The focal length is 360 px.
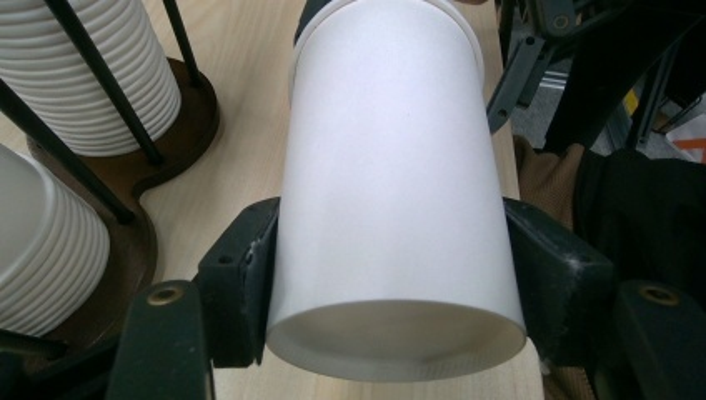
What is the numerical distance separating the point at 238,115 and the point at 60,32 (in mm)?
107

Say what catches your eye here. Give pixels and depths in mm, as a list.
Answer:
- cup (392, 192): 65 mm

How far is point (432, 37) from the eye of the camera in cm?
8.7

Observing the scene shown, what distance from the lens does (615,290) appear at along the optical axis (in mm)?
61

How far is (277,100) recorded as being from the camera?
0.253 m

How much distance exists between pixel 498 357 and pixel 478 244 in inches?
1.20

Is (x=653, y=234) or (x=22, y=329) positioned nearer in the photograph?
(x=22, y=329)

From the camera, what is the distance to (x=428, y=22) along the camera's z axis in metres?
0.089

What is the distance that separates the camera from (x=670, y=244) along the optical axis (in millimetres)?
235

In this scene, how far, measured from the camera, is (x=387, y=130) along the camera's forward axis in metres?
0.072

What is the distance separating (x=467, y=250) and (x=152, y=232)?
0.588 ft

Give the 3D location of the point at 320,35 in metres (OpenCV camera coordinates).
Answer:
(-0.009, -0.044, 0.096)

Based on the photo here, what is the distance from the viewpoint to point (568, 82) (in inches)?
15.58

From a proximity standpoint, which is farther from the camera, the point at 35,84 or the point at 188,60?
the point at 188,60

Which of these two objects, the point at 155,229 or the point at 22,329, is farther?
the point at 155,229

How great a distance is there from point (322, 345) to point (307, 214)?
0.098 feet

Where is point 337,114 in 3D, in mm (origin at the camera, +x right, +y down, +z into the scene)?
(-4, -18, 77)

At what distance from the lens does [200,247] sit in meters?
0.193
